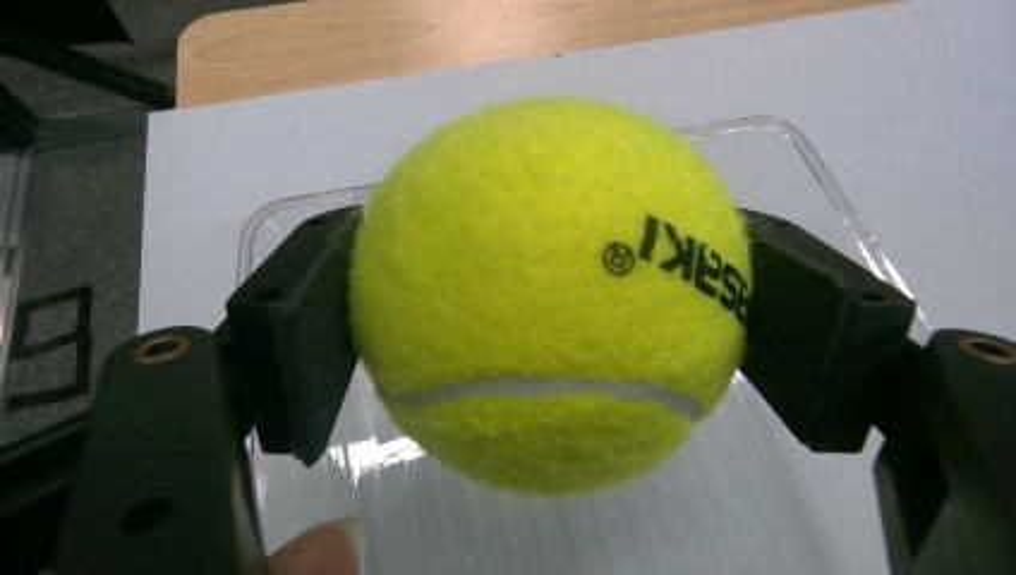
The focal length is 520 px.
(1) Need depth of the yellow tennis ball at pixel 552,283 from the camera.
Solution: 75mm
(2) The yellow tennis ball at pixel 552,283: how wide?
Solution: 69mm
